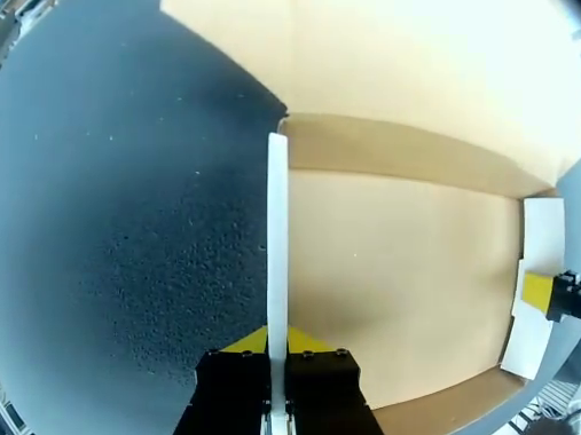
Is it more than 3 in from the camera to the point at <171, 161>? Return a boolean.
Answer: True
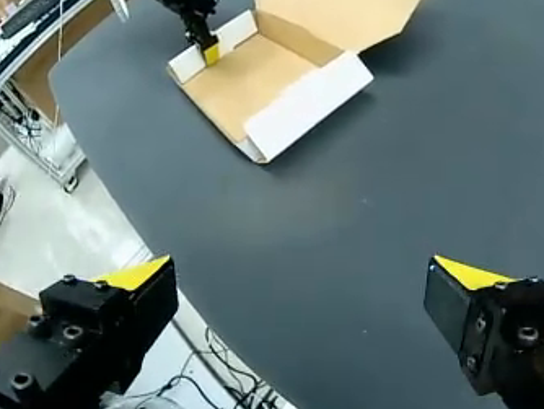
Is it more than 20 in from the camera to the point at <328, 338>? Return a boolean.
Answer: False
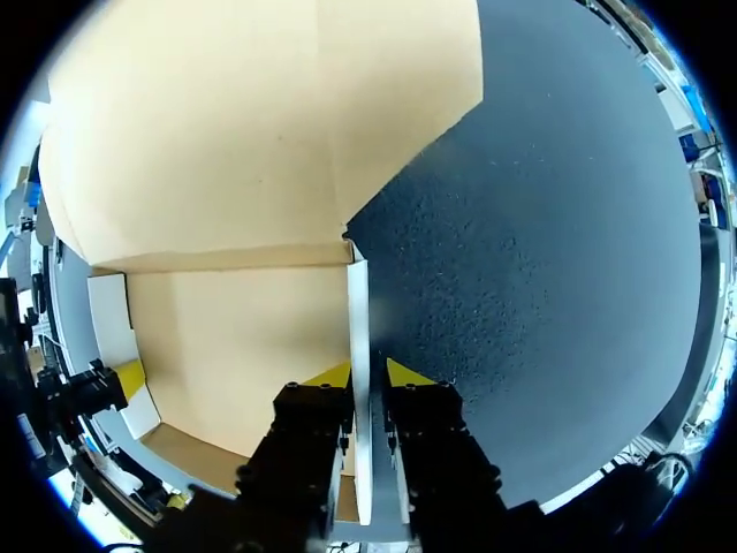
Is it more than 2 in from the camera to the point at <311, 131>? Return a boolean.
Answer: True
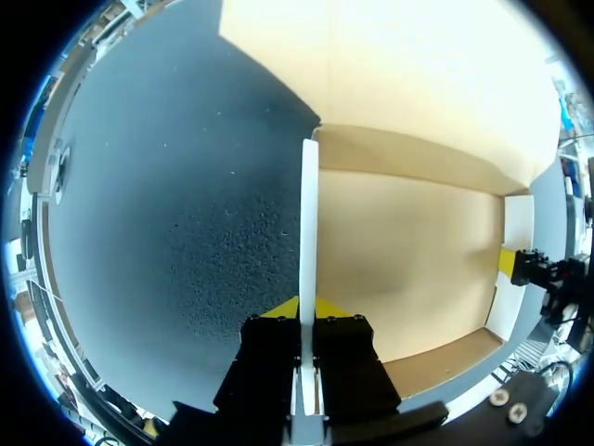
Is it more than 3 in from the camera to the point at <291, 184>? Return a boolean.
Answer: True
